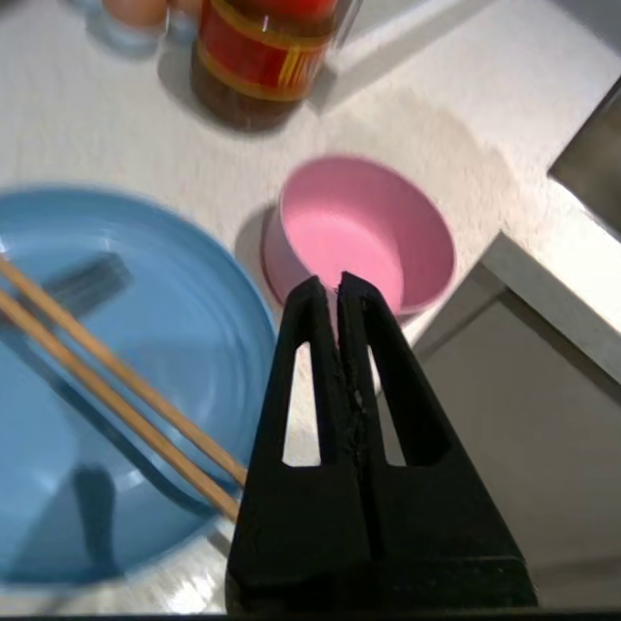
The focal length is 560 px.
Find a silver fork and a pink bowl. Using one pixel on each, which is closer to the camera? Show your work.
Silver fork: pixel (96, 281), depth ≈ 31.4 cm
Pink bowl: pixel (356, 222), depth ≈ 38.2 cm
Comparison: 31.4 < 38.2
Closer: silver fork
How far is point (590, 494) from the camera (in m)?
0.615
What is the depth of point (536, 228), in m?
0.479
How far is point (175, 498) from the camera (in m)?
0.262
